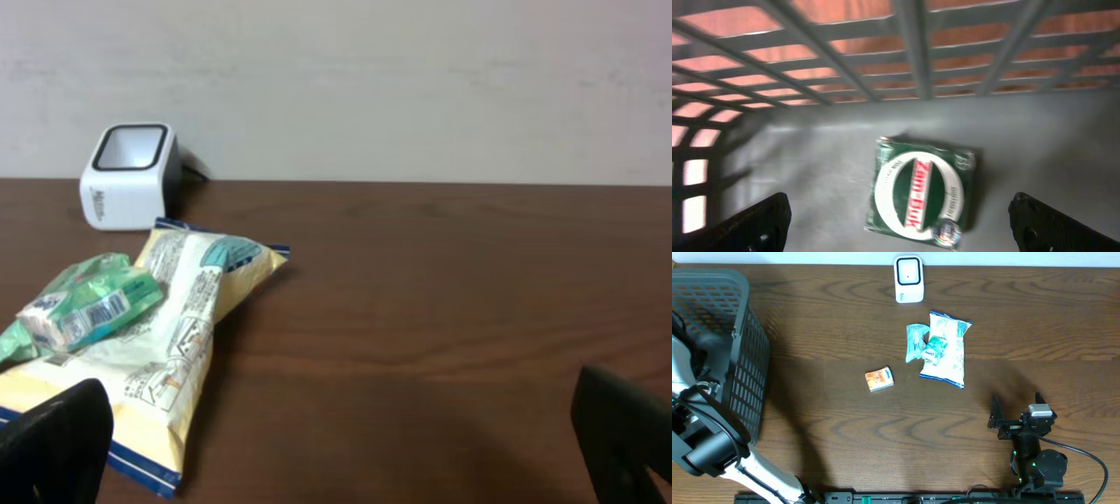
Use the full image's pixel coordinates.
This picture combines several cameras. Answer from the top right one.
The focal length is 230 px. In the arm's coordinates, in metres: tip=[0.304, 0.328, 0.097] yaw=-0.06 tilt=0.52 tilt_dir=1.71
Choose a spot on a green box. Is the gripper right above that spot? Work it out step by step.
Green box: pixel (921, 192)
Where the gripper would land: (905, 183)
Error right in the image ≈ 0.010 m
Error up in the image ≈ -0.006 m
Image right, in the arm's axes = (cos(yaw), sin(yaw)) = (cos(-0.06), sin(-0.06)) = (0.998, -0.060)
Image up, in the arm's axes = (-sin(yaw), cos(yaw)) = (0.060, 0.998)
Move = error right * image right + error up * image up = 0.010 * (0.998, -0.060) + (-0.006) * (0.060, 0.998) = (0.010, -0.007) m
Goal = tip + move = (0.304, 0.328) + (0.010, -0.007) = (0.314, 0.321) m
Length of the move = sqrt(0.010^2 + (-0.007)^2) = 0.012 m
Lined up (within 0.02 m)? 0.012 < 0.02, so yes
